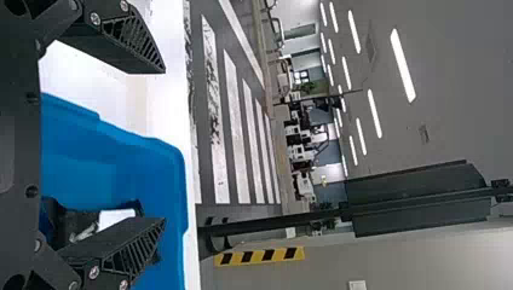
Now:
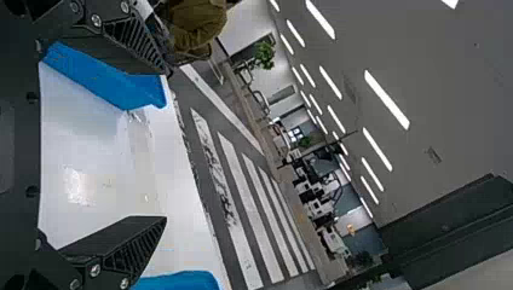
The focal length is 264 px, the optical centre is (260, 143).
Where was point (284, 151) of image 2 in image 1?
[285, 90]
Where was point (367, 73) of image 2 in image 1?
[394, 33]
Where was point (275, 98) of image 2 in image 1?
[292, 33]
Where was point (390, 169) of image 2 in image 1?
[379, 136]
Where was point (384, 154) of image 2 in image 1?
[379, 120]
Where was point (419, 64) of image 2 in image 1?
[450, 37]
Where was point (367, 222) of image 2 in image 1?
[340, 179]
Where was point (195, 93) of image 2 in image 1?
[211, 2]
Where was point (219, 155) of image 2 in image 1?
[220, 74]
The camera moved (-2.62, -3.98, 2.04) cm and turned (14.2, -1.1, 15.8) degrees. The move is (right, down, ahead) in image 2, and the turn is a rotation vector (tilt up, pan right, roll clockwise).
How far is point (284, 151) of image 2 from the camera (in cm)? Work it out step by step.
Same point in image 1: (285, 90)
Lens distortion: small
With the camera's turn undone = (285, 90) rotated by (-14.2, 1.1, -15.8) degrees = (283, 150)
Shift in x = 283 - 284 = -1 px, too small to triangulate
Depth by eye ≈ 825.0 cm
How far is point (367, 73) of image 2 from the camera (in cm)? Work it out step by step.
Same point in image 1: (394, 33)
Lens distortion: small
With the camera's turn undone = (394, 33) rotated by (-14.2, 1.1, -15.8) degrees = (365, 73)
Shift in x = 365 - 367 = -2 px, too small to triangulate
Depth by eye ≈ 460.7 cm
